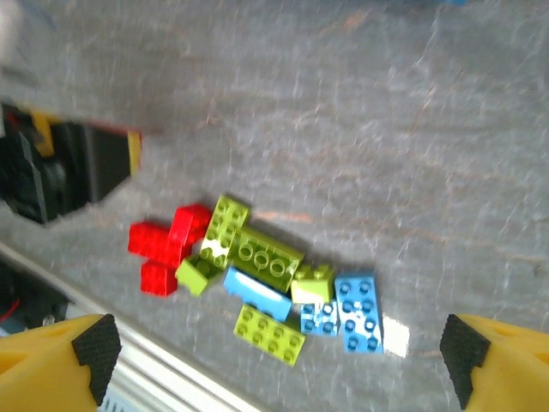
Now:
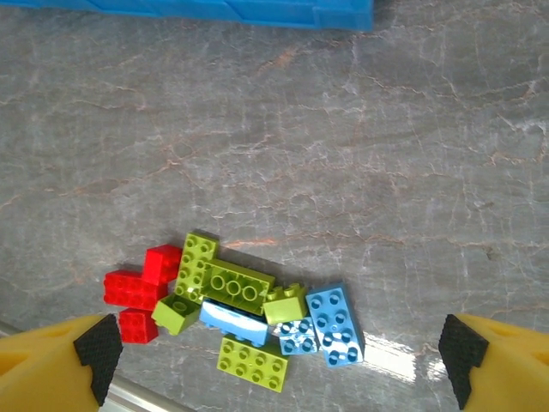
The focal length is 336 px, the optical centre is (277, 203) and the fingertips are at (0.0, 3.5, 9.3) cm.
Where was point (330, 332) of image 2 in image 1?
[354, 319]
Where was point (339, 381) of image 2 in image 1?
[352, 364]
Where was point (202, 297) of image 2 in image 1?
[226, 263]
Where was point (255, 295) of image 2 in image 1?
[282, 271]
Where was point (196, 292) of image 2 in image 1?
[221, 257]
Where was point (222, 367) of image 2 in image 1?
[239, 333]
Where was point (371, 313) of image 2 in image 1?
[396, 306]
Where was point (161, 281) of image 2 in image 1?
[188, 241]
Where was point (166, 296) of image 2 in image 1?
[191, 255]
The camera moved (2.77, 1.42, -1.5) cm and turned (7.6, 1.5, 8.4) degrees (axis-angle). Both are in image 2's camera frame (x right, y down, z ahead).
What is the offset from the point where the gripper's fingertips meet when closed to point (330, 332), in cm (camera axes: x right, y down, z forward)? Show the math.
Same point in image 1: (354, 319)
Lens distortion: small
Corrected for the turn = (354, 319) rotated by (-7.6, -1.5, -8.4) degrees = (369, 358)
Disparity in x = 369 - 330 = 39 px
Pixels from centre = 369 - 277 = 92 px
Depth = (focal length * move right - pixels from centre * move ahead) / disparity = (336 * 2.77 - 92 * (-1.5)) / 39 = (930.72 - (-138)) / 39 = 1068.72 / 39 = 27.4 cm
Right of the camera = (x - centre x) * depth / focal length = (330 - 277) * 27.4 / 336 = 4.3 cm
Down from the camera = (y - centre y) * depth / focal length = (332 - 203) * 27.4 / 336 = 10.5 cm
From the fingertips = (right, down, depth) - fingertips = (4.3, 10.5, 27.4) - (0.0, 3.5, 9.3) = (4.3, 7.0, 18.1) cm
If I closed now, would that point be between the fingertips? no
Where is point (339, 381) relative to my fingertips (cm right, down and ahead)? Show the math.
Same point in image 1: (352, 364)
Lens distortion: small
Corrected for the turn = (352, 364) rotated by (-7.6, -1.5, -8.4) degrees = (376, 408)
Disparity in x = 376 - 339 = 37 px
Pixels from centre = 376 - 277 = 99 px
Depth = (focal length * move right - pixels from centre * move ahead) / disparity = (336 * 2.77 - 99 * (-1.5)) / 37 = (930.72 - (-148.5)) / 37 = 1079.22 / 37 = 29.2 cm
Right of the camera = (x - centre x) * depth / focal length = (339 - 277) * 29.2 / 336 = 5.4 cm
Down from the camera = (y - centre y) * depth / focal length = (381 - 203) * 29.2 / 336 = 15.5 cm
From the fingertips = (right, down, depth) - fingertips = (5.4, 15.5, 29.2) - (0.0, 3.5, 9.3) = (5.4, 12.0, 19.9) cm
If I closed now, would that point be between the fingertips? no
